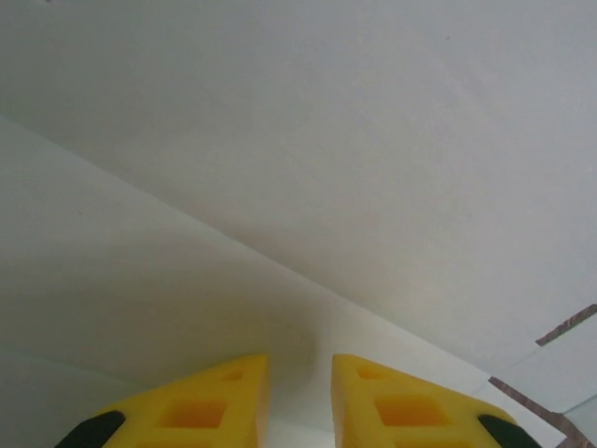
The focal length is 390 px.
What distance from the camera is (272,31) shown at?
65 mm

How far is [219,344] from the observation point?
9.1cm

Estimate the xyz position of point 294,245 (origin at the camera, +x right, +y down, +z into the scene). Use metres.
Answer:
(-0.001, 0.005, 0.085)

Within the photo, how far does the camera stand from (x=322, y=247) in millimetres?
87

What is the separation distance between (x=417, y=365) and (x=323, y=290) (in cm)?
4.4

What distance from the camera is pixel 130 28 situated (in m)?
0.06

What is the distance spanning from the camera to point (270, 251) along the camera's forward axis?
8.4 cm

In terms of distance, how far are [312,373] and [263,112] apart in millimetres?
69

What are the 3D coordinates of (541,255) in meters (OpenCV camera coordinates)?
(0.065, 0.008, 0.104)

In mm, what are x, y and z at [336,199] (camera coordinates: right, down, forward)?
(8, -5, 82)

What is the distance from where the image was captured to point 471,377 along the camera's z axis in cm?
12.5

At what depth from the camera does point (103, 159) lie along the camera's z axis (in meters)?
0.07

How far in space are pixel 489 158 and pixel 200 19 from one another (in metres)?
0.06

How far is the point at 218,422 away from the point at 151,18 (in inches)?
2.71

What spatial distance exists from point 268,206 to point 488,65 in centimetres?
5.0

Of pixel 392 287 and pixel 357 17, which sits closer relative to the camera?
pixel 357 17

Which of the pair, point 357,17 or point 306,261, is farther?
point 306,261

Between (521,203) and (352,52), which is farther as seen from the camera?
(521,203)

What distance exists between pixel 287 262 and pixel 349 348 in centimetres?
3.3

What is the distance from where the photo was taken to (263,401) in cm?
8.0

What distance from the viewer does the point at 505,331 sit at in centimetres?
11.7
